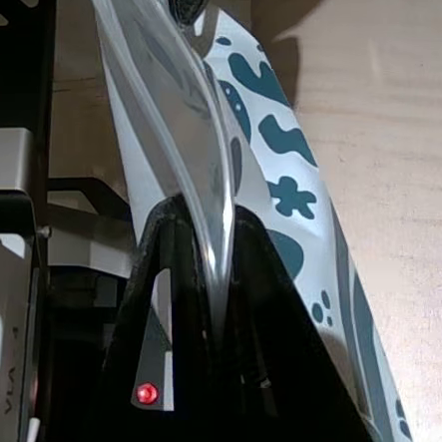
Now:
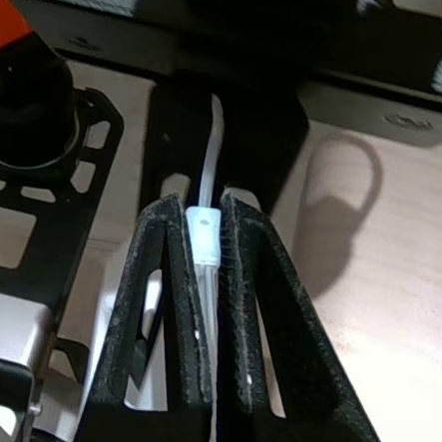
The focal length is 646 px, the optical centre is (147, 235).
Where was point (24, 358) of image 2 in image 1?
[17, 184]
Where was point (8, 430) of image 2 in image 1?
[19, 253]
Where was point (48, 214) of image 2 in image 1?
[4, 38]
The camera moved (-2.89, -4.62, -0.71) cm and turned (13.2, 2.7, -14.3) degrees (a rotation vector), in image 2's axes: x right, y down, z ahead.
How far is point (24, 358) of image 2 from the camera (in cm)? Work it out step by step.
Match in image 1: (17, 184)
Lens distortion: small
Without the rotation = (17, 184) rotated by (-13.2, -2.7, 14.3) degrees = (-17, 297)
Shift in y = 297 - 358 = -61 px
Pixels from centre = 297 - 235 = 62 px
Depth = (focal length * move down - pixels from centre * move ahead) / shift = (646 * (-4.62) - 62 * (-0.71)) / (-61) = (-2984.52 - (-44.02)) / (-61) = -2940.5 / (-61) = 48.2 cm
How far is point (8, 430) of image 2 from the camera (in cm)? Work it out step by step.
Match in image 1: (19, 253)
Lens distortion: small
Without the rotation = (19, 253) rotated by (-13.2, -2.7, 14.3) degrees = (-36, 367)
Shift in y = 367 - 430 = -63 px
Pixels from centre = 367 - 235 = 132 px
Depth = (focal length * move down - pixels from centre * move ahead) / shift = (646 * (-4.62) - 132 * (-0.71)) / (-63) = (-2984.52 - (-93.72)) / (-63) = -2890.8 / (-63) = 45.9 cm
